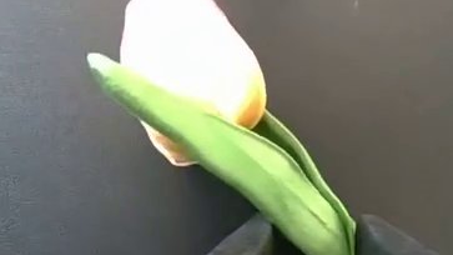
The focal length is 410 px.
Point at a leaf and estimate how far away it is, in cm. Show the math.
Location: (233, 153)
Endpoints: (224, 181), (261, 136)
Apparent size = √((261 − 224)² + (181 − 136)²) = 58 px
Physical size ≈ 1.4 cm
Distance from the camera = focal length × physical size / apparent size = 410 × 1.4 / 58 = 9.9 cm
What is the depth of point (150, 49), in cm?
9.2
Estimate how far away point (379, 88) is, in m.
0.140
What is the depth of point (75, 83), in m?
0.136
